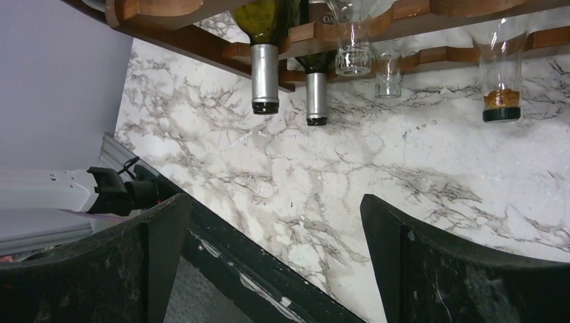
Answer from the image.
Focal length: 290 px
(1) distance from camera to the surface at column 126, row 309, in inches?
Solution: 3.5 inches
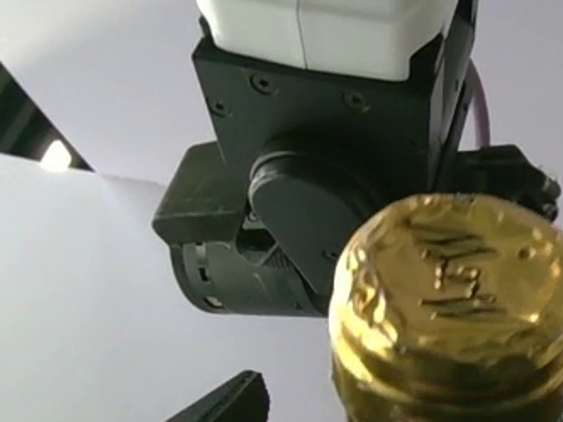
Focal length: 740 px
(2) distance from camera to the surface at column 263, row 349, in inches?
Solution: 30.6 inches
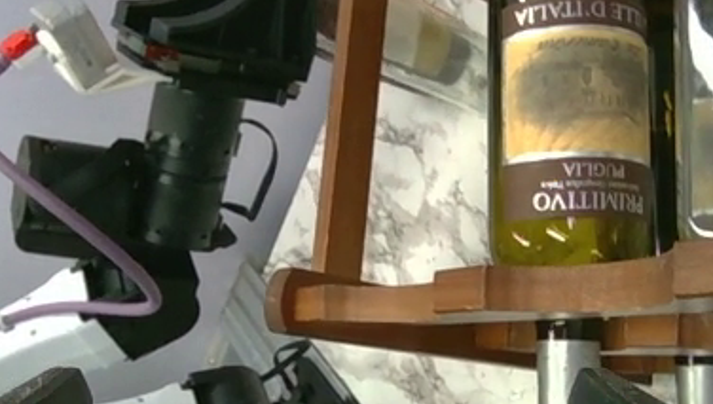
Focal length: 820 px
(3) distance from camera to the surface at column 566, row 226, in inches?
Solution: 14.0 inches
